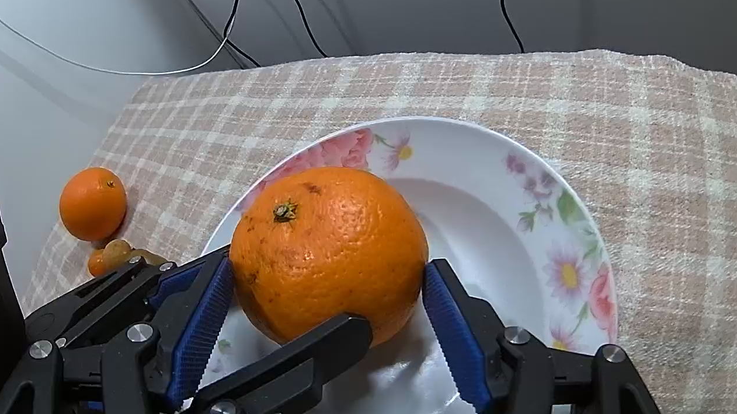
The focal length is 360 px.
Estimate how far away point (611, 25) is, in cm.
24.9
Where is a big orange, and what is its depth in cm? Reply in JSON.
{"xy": [330, 255], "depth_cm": 10.4}
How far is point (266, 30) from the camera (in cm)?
51.0
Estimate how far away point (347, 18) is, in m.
0.427
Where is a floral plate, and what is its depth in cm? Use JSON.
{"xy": [549, 223], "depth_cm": 10.9}
